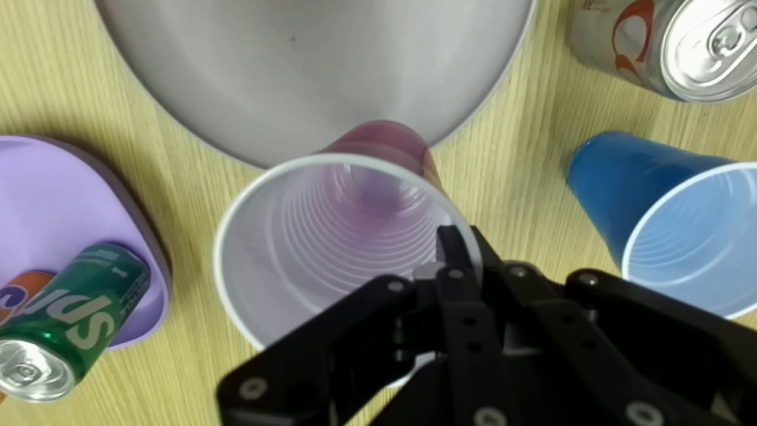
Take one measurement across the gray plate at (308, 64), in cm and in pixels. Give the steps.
Actual span ≈ 23.2 cm
Opposite edges: (142, 84), (496, 84)
Span in the image = 496 − 142 = 354 px
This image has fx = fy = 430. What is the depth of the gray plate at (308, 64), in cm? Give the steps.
Distance from the camera = focal length × actual span / span in the image = 430 × 23.2 / 354 = 28.2 cm
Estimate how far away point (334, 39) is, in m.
0.279
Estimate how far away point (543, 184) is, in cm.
32.4
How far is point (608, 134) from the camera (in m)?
0.300
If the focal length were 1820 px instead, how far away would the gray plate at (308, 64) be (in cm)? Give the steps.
Distance from the camera = focal length × actual span / span in the image = 1820 × 23.2 / 354 = 119.3 cm
